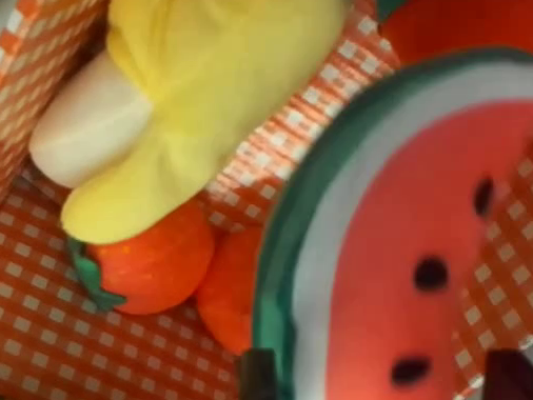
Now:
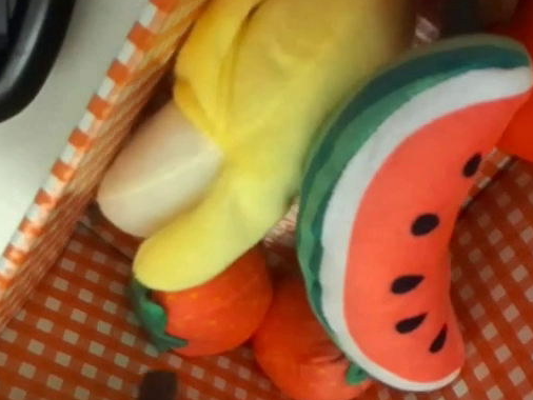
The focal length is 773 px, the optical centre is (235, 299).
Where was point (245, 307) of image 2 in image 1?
[183, 261]
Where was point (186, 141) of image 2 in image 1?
[117, 91]
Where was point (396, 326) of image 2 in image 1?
hidden
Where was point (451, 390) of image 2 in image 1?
hidden
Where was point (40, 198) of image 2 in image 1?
out of view
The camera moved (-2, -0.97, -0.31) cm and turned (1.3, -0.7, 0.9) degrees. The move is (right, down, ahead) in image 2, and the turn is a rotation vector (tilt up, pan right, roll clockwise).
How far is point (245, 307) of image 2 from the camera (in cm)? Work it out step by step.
In image 1: (183, 261)
Lens distortion: small
Corrected for the turn = (183, 261) rotated by (-1.3, 0.7, -0.9) degrees = (192, 279)
Disparity in x = 192 - 245 = -53 px
Pixels from centre = 192 - 235 = -43 px
Depth = (focal length · move right - pixels from centre · move ahead) / disparity = (773 · (-2) - (-43) · (-0.31)) / (-53) = (-1546 - 13.33) / (-53) = -1559.33 / (-53) = 29.4 cm
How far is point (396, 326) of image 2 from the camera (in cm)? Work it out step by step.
In image 1: hidden, so can't triangulate
Depth ≈ 24.9 cm
